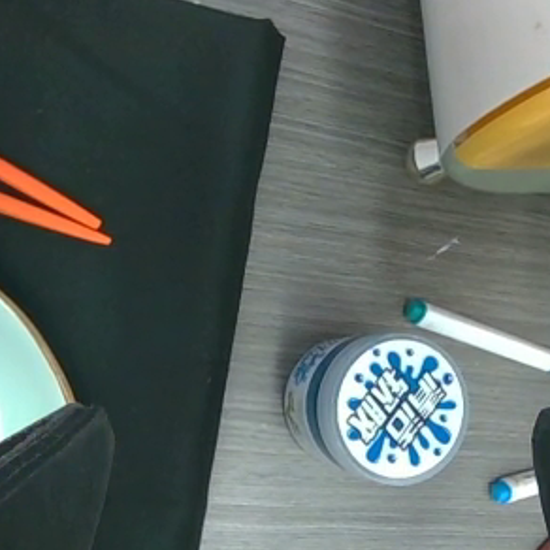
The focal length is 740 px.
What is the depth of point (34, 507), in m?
0.111
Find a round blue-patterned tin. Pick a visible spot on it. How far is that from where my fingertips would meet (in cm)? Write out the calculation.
Where the fingertips would meet: pixel (320, 422), depth ≈ 14.9 cm
Round blue-patterned tin: pixel (375, 404), depth ≈ 30.6 cm
Forward = object depth - fingertip depth = 30.6 - 14.9 = 15.7 cm
Right of the fingertips ≈ 1.9 cm
Down from the fingertips ≈ 1.2 cm
Total distance = √(forward² + right² + down²) = √(15.7² + 1.9² + 1.2²) = 15.9 cm
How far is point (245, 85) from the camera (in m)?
0.354
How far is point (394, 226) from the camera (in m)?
0.389
